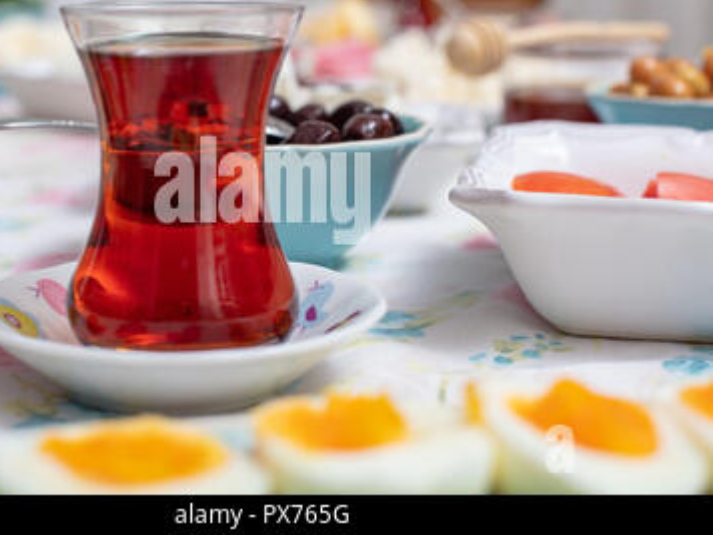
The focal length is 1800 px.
Input: depth of the wooden honey dipper near [499, 41]
Answer in a sentence.
Output: The wooden honey dipper near [499, 41] is at a depth of 33.2 inches.
Input: I want to know how far the halved boiled egg near [123, 461] is from the camera. Answer in a sentence.
Output: In camera coordinates, the halved boiled egg near [123, 461] has a depth of 16.3 inches.
Input: What would a ruler say the turkish tea glass near [183, 175] is, lengthwise? Answer in a sentence.
Output: Measured along its longest side, the turkish tea glass near [183, 175] is about 3.6 inches.
Input: Which sits in front relative to the camera, the blue bowl near [333, 191] or the white plate near [169, 371]? Answer in a sentence.
Output: Of the two, the blue bowl near [333, 191] and the white plate near [169, 371], the one nearest the camera is the white plate.
